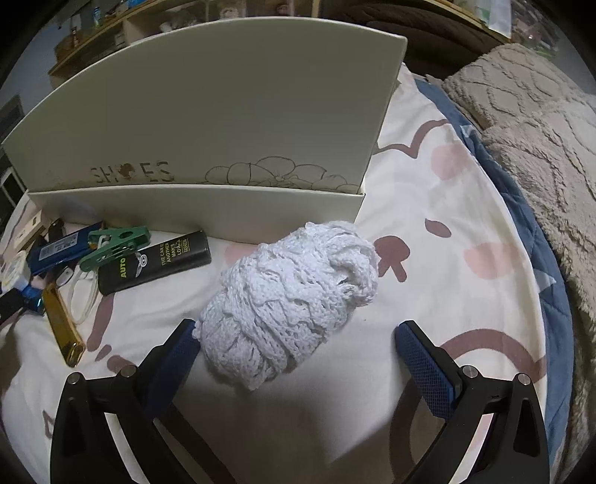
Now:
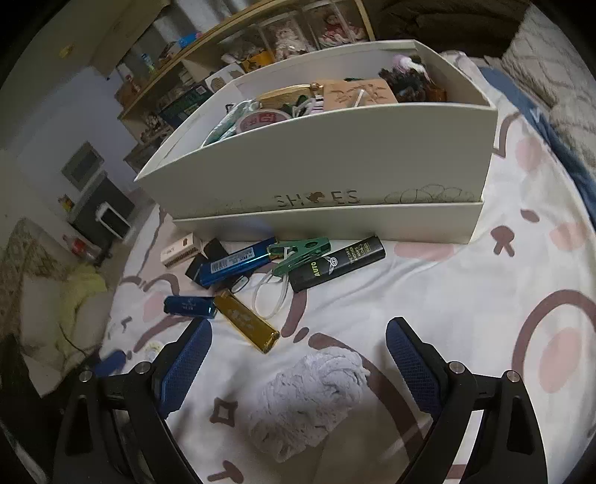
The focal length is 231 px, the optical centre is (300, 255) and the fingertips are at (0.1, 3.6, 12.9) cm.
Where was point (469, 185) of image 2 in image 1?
[339, 167]
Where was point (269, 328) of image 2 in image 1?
[72, 337]
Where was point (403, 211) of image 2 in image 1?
[231, 196]
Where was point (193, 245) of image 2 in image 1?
[41, 225]
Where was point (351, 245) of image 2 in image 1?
[168, 241]
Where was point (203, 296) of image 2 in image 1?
[38, 288]
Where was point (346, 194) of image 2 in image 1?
[156, 167]
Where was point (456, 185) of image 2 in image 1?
[316, 161]
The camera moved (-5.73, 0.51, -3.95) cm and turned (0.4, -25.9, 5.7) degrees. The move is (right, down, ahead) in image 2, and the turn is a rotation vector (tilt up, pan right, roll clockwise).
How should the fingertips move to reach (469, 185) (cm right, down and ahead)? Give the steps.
Match in image 1: (339, 167)
Lens distortion: too large to triangulate
Estimated depth ≈ 11.0 cm
Right of the camera ≈ 10.5 cm
Down from the camera ≈ -4.4 cm
Offset = (right, down, depth) − fingertips = (10.5, -4.4, 11.0) − (0.1, 3.6, 12.9) = (10.4, -8.0, -1.9) cm
Would closing now pinch that exact spot? no
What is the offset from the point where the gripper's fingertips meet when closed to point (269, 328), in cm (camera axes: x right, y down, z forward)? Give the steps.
Match in image 1: (72, 337)
Lens distortion: too large to triangulate
Estimated depth ≈ 16.5 cm
Right of the camera ≈ -2.3 cm
Down from the camera ≈ 5.4 cm
Offset = (right, down, depth) − fingertips = (-2.3, 5.4, 16.5) − (0.1, 3.6, 12.9) = (-2.4, 1.8, 3.6) cm
Would closing now pinch that exact spot? no
